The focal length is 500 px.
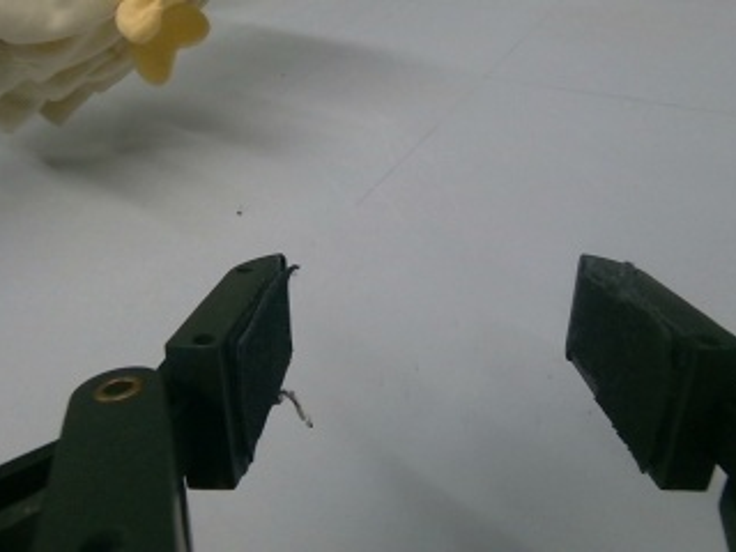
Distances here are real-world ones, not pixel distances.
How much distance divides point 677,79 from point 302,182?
222 millimetres

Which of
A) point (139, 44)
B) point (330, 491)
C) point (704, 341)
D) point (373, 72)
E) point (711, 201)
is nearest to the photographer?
point (704, 341)

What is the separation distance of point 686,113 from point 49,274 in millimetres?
335

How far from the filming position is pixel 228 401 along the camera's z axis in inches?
2.90

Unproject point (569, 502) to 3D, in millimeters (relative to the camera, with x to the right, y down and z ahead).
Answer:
(58, 66, 142)

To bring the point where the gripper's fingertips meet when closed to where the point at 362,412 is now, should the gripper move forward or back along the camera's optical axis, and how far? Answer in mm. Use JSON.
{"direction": "forward", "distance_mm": 60}

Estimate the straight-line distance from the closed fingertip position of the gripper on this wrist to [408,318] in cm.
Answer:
8.4

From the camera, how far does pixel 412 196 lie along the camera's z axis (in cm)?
24.4

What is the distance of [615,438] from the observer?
6.00 inches

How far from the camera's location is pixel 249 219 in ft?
0.829

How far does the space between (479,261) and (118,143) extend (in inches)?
9.89

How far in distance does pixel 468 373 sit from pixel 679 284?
0.296 feet

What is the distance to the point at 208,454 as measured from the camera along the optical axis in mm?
76

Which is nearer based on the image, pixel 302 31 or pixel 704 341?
pixel 704 341

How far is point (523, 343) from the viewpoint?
17.9cm

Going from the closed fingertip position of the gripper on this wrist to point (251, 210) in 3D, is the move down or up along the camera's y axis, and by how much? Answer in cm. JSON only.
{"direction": "up", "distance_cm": 4.0}

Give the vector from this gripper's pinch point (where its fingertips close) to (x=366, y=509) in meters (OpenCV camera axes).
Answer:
(-0.014, 0.064, 0.039)

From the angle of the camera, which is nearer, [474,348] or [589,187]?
[474,348]

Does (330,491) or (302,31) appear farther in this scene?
(302,31)

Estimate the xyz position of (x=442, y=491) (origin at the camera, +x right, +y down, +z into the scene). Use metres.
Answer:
(0.023, 0.065, 0.150)

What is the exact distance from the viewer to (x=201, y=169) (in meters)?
0.291

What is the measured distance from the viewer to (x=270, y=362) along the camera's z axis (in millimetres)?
90

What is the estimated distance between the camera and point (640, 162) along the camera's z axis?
0.236 metres

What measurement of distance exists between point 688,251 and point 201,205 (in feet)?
0.755

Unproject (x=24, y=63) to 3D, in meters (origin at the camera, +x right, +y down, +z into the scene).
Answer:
(-0.178, -0.111, 0.266)

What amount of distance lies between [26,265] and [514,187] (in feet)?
0.805

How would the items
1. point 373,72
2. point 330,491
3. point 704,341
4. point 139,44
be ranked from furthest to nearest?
1. point 373,72
2. point 139,44
3. point 330,491
4. point 704,341
